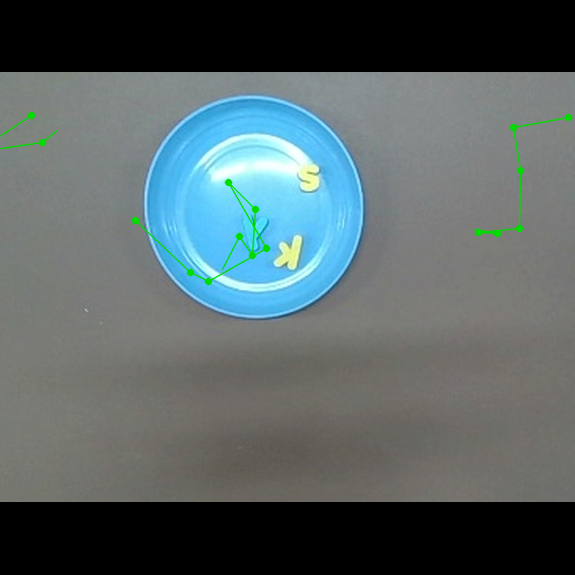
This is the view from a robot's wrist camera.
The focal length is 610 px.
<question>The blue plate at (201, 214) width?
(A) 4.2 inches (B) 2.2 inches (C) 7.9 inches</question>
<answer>(C)</answer>
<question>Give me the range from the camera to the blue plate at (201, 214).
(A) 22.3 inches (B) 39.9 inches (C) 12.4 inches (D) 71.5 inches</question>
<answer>(A)</answer>
